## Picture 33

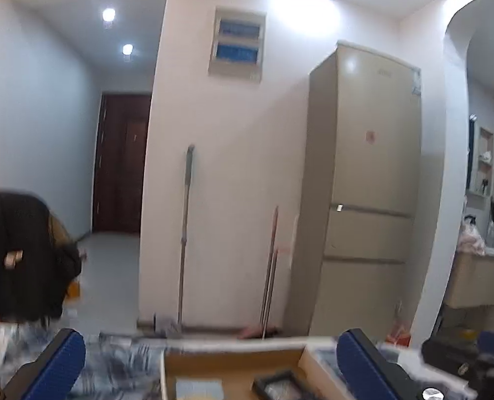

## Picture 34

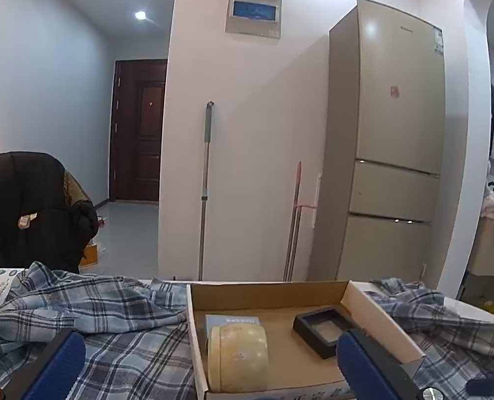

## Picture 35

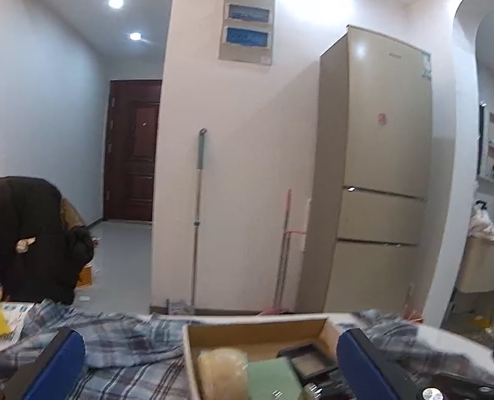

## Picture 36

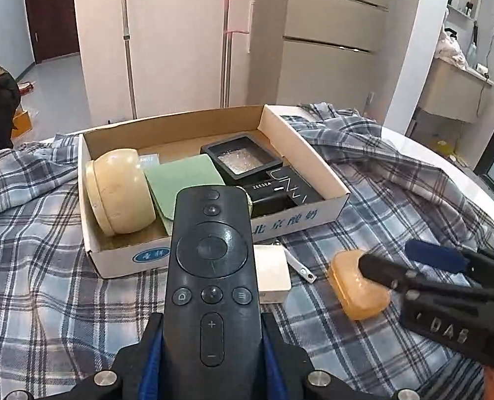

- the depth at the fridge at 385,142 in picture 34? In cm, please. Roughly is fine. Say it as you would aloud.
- One hundred thirty centimetres
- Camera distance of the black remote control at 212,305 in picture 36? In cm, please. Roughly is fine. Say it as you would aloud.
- Eleven centimetres
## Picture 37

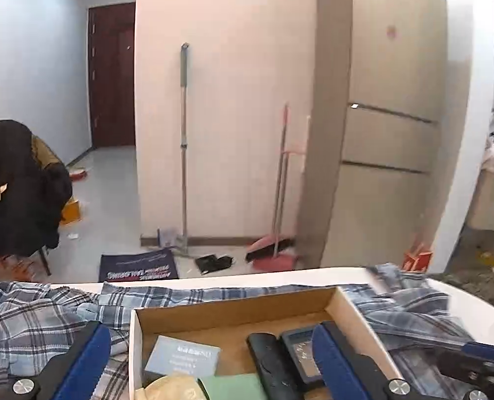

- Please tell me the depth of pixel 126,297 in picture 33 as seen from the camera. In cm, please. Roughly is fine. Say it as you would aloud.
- Two hundred twenty centimetres
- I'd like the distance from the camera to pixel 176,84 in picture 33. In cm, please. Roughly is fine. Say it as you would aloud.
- One hundred seventy-one centimetres
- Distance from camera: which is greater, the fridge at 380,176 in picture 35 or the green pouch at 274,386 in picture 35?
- The fridge
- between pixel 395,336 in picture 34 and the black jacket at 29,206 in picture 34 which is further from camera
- The black jacket at 29,206 in picture 34
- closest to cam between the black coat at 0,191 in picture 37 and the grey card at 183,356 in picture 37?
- The grey card
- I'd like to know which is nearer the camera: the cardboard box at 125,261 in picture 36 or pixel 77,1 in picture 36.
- The cardboard box at 125,261 in picture 36
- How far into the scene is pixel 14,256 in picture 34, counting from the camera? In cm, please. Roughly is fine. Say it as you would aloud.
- One hundred twelve centimetres
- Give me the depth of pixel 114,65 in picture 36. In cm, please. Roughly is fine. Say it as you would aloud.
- One hundred forty-four centimetres
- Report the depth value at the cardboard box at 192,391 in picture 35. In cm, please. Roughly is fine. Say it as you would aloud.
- Twenty-seven centimetres
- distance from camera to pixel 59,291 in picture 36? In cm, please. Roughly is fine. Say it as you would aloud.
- Twenty-one centimetres
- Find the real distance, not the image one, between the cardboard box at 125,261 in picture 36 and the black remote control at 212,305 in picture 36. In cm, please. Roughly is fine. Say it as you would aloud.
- Fourteen centimetres
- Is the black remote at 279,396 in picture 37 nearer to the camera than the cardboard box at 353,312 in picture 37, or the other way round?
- The black remote
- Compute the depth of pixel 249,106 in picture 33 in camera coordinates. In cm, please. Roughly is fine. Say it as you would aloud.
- One hundred seventy-eight centimetres
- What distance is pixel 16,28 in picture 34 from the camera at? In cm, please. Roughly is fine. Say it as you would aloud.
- One hundred fifty-four centimetres
